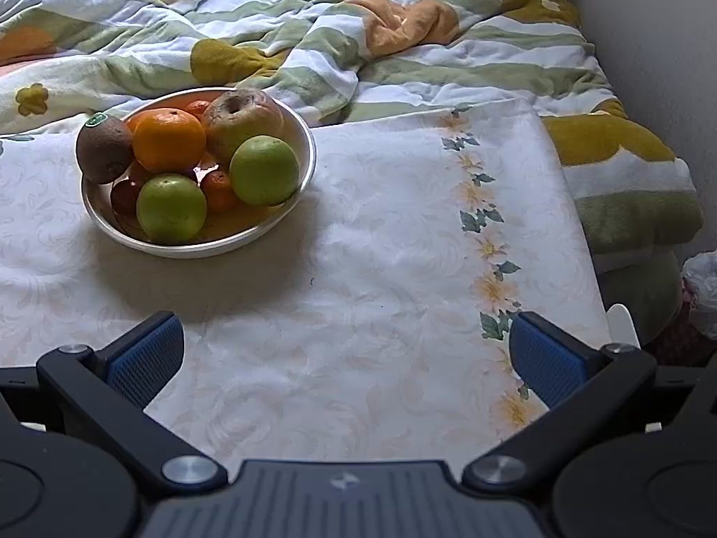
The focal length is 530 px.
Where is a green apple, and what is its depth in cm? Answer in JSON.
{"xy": [262, 168], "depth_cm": 37.4}
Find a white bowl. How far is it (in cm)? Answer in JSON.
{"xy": [215, 238], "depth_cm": 38.9}
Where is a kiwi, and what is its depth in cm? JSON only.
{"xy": [106, 154], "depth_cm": 37.8}
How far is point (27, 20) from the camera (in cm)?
86.8
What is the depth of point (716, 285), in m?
0.669
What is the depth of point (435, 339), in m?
0.346
